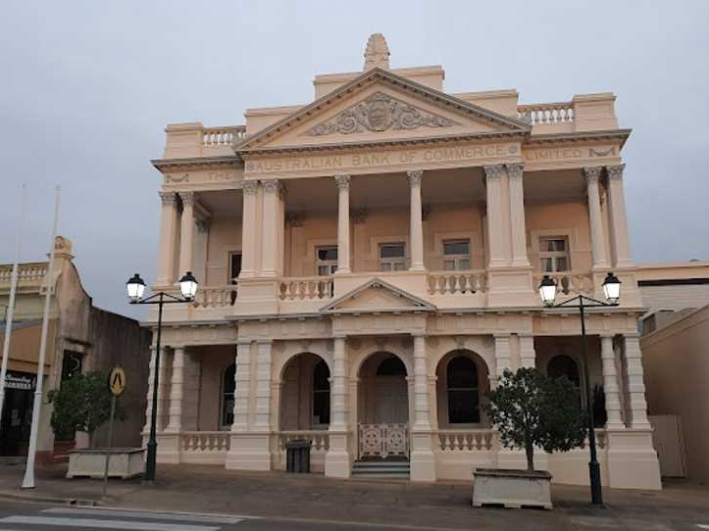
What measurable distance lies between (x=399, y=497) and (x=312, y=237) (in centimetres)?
1229

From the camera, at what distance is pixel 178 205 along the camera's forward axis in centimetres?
2456

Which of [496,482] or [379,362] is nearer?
[496,482]

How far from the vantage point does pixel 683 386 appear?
898 inches

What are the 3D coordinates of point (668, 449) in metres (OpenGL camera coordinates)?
(10.43, -6.11, -22.87)

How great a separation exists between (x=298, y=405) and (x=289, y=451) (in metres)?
3.52

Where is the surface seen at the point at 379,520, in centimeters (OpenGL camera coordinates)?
(46, -461, -1246)

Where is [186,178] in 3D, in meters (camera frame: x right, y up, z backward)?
(-5.86, 3.03, -24.16)

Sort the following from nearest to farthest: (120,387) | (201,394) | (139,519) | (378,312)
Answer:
(139,519)
(120,387)
(378,312)
(201,394)

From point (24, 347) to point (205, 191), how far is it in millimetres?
7664

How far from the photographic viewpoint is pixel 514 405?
1473cm

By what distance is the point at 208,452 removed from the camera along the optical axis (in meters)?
21.9

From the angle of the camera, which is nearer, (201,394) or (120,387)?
(120,387)

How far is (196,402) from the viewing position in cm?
2420

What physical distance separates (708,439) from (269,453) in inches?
527

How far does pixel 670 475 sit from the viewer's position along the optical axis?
75.1ft

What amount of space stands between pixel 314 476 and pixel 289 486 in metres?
2.43

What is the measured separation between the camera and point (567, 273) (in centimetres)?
2156

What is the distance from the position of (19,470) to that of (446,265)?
14.8 metres

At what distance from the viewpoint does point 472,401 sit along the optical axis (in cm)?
2285

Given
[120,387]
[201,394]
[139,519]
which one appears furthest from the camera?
[201,394]

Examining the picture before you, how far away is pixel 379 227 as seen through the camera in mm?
25290

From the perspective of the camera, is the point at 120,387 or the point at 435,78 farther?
the point at 435,78
